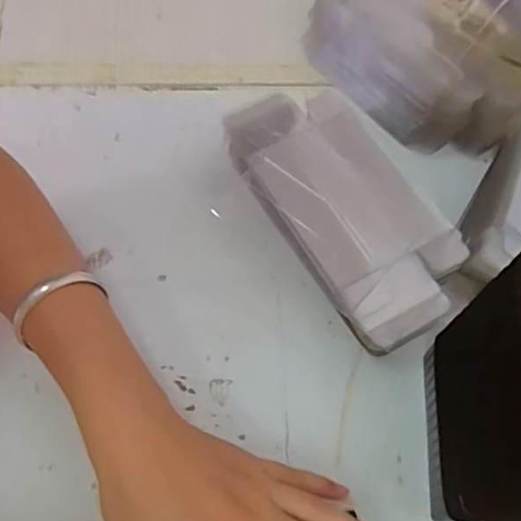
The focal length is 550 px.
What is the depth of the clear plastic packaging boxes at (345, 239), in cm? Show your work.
Endpoints: (266, 96), (433, 325)
Actual span ≈ 19.5 cm
Span in pixels = sqrt((433 - 266)^2 + (325 - 96)^2) = 283 px
Depth = focal length * actual span / span in pixels = 550 * 19.5 / 283 = 37.9 cm
